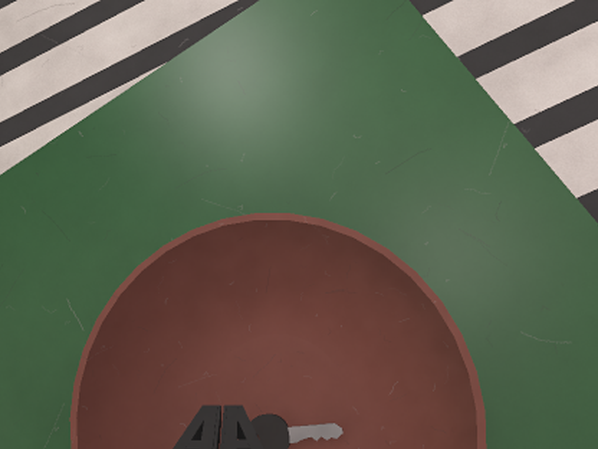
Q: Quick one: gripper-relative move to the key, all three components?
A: 0.9 inches to the right, 2.2 inches down, 2.4 inches forward
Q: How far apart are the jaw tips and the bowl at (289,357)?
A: ~3.5 inches
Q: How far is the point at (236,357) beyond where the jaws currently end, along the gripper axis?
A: ~3.3 inches
